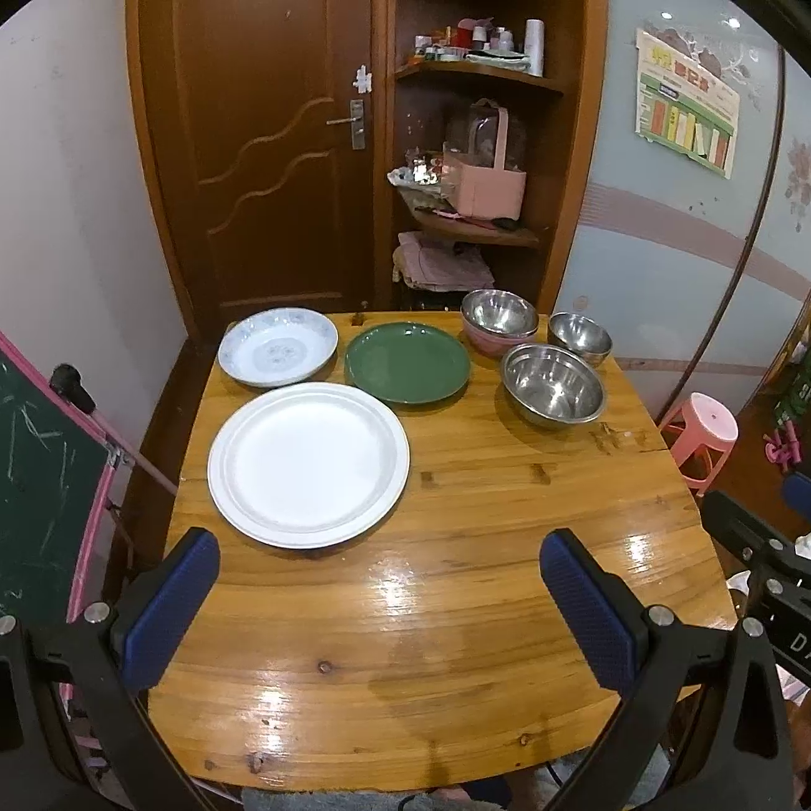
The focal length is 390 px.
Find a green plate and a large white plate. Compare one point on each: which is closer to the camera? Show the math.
Green plate: at (403, 362), depth ≈ 54.2 cm
Large white plate: at (310, 463), depth ≈ 43.4 cm
Depths: 43.4 < 54.2
Answer: large white plate
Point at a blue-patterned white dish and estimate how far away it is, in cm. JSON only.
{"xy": [276, 347], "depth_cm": 56.6}
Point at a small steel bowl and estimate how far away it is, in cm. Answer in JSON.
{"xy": [501, 314], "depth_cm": 56.4}
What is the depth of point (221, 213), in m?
1.216
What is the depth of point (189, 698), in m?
0.256
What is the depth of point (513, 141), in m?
0.709
